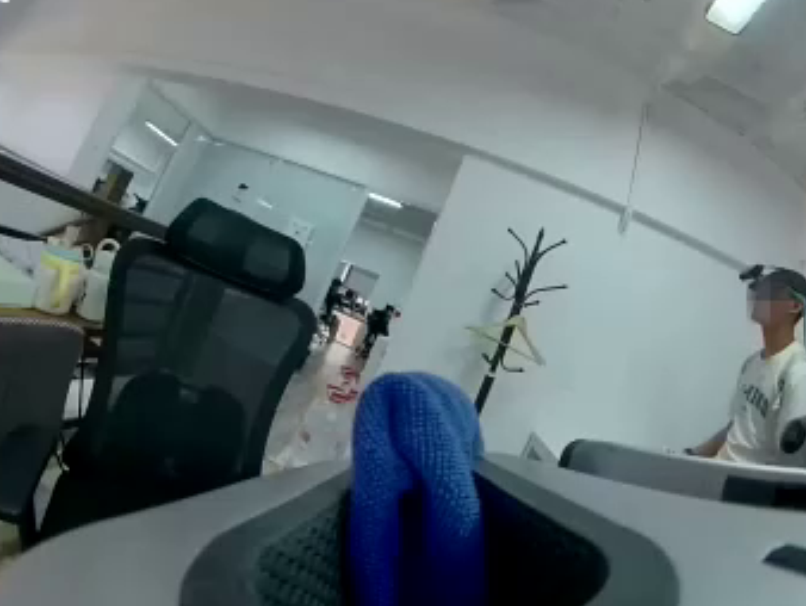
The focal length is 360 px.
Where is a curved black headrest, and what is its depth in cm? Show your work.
Pixel: (213, 239)
Endpoints: (174, 221), (305, 280)
Size in pixels = sqrt((305 - 174)**2 + (280 - 221)**2) = 144 px
Actual size ~ 34.6 cm
Depth = focal length * actual size / size in pixels = 360 * 34.6 / 144 = 86.5 cm
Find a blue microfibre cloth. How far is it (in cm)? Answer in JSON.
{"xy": [413, 506], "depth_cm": 8.1}
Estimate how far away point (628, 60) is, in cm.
206.3
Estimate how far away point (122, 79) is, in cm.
286.0
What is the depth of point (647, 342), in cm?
185.5
